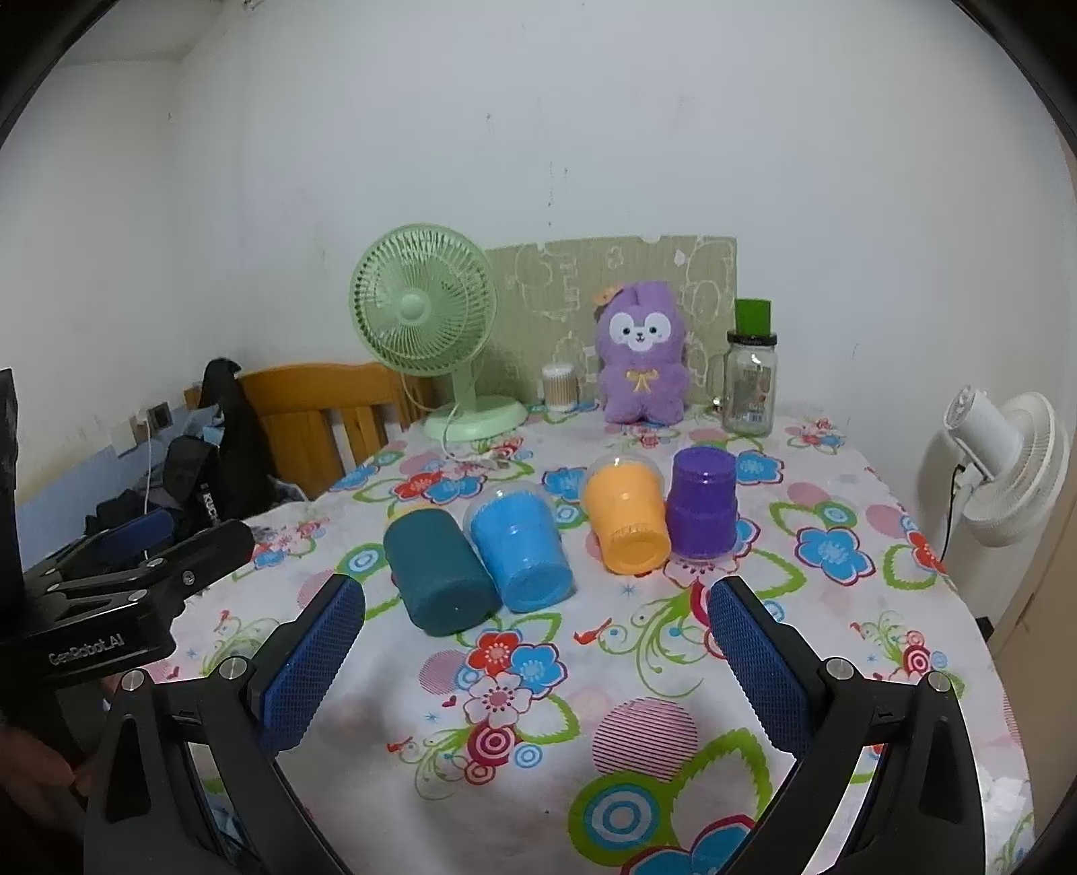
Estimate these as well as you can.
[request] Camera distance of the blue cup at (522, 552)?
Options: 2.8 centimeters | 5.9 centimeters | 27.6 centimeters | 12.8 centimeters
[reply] 27.6 centimeters
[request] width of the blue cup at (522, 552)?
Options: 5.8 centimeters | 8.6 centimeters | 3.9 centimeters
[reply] 5.8 centimeters
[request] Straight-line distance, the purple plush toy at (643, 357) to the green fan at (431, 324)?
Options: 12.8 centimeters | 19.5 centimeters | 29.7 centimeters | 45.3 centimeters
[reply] 29.7 centimeters
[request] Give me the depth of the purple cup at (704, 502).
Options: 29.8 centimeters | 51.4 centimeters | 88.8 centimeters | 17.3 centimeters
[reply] 29.8 centimeters
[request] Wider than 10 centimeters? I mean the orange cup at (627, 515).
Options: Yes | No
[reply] No
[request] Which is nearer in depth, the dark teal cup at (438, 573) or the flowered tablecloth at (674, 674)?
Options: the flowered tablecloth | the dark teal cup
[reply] the flowered tablecloth
